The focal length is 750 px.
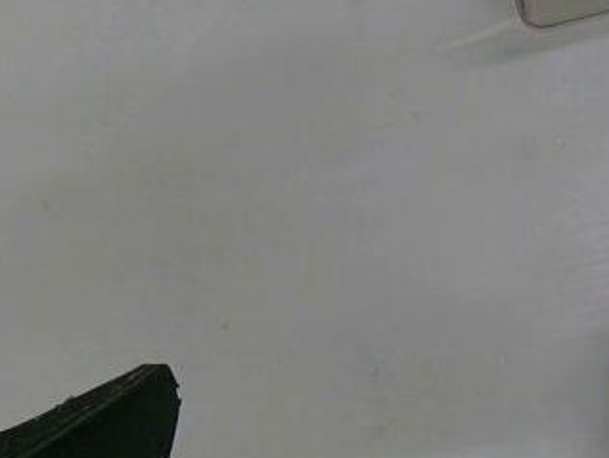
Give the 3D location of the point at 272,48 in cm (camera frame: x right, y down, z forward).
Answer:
(-1.1, -7.2, 31.3)

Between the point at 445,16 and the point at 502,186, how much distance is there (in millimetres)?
72

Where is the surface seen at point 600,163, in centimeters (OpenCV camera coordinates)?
(10.5, -2.4, 25.6)

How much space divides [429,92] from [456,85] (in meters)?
0.010

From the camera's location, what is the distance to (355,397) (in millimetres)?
265

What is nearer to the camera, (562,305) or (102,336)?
(562,305)

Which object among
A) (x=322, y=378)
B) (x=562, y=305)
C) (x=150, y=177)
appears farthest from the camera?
(x=150, y=177)

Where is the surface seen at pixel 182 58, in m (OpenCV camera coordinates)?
(-0.048, -0.069, 0.327)

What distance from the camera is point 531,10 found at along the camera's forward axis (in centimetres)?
26.7

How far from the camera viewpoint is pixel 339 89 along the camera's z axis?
29.8 centimetres

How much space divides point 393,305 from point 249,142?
8.9cm

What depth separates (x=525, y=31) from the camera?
278 mm

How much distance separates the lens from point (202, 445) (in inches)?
11.07

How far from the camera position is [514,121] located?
271 mm

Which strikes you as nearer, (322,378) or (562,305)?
(562,305)

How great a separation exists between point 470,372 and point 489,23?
0.432 ft

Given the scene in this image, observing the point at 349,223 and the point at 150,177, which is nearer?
the point at 349,223

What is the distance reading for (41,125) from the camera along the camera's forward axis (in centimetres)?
34.2

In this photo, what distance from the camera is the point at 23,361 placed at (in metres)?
0.317

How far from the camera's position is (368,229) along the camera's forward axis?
0.918 feet

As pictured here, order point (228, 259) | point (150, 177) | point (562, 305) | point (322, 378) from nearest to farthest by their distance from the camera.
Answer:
point (562, 305)
point (322, 378)
point (228, 259)
point (150, 177)

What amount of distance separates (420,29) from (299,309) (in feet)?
0.383

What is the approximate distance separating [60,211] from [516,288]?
0.190 metres
